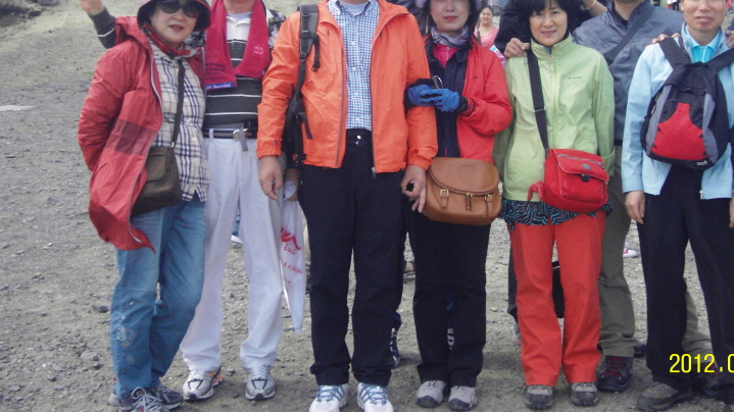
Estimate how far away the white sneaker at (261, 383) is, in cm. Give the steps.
Edge pixels: (259, 366), (259, 400)
True span parallel to the image plane ≈ 13.0 cm
Span in the image = 400 − 366 = 34 px
Focal length ≈ 1270 px
Distance = focal length × true span / span in the image = 1270 × 13.0 / 34 = 485.6 cm
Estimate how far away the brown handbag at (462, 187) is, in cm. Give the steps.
Edge pixels: (426, 191), (500, 191)
True span parallel to the image plane ≈ 26.0 cm
Span in the image = 500 − 426 = 74 px
Distance = focal length × true span / span in the image = 1270 × 26.0 / 74 = 446.2 cm
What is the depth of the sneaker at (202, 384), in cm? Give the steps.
Edge pixels: (184, 382), (220, 382)
True span parallel to the image plane ≈ 14.0 cm
Span in the image = 220 − 184 = 36 px
Distance = focal length × true span / span in the image = 1270 × 14.0 / 36 = 493.9 cm
